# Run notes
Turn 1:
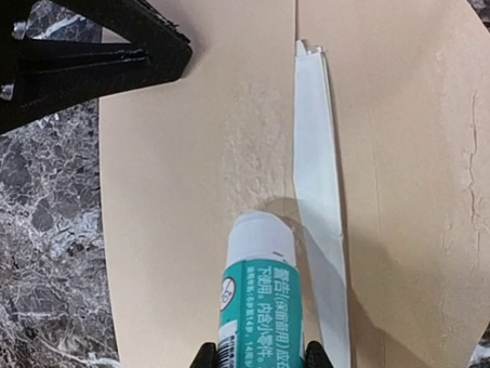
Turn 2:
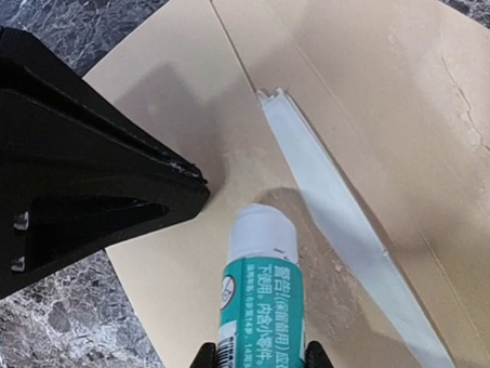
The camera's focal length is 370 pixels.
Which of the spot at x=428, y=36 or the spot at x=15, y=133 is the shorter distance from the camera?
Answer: spot at x=15, y=133
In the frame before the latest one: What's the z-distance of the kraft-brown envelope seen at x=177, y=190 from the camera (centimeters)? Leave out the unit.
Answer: 13.8
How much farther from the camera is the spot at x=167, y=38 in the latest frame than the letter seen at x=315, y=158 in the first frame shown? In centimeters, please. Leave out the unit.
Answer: 2.4
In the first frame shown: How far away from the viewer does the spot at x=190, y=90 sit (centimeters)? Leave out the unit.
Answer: 13.7
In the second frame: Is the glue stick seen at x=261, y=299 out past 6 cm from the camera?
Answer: Yes
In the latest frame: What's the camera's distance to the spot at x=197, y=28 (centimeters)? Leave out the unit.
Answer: 14.0
